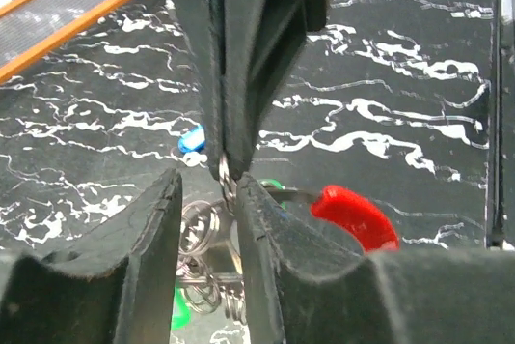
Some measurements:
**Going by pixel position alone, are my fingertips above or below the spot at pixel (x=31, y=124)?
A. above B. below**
B

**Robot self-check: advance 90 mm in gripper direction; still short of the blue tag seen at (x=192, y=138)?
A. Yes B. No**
A

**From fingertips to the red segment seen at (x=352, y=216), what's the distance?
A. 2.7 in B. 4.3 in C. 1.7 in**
A

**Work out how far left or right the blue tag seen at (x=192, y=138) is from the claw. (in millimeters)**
18 mm left.

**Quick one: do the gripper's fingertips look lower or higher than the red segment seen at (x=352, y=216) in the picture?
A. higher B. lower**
A

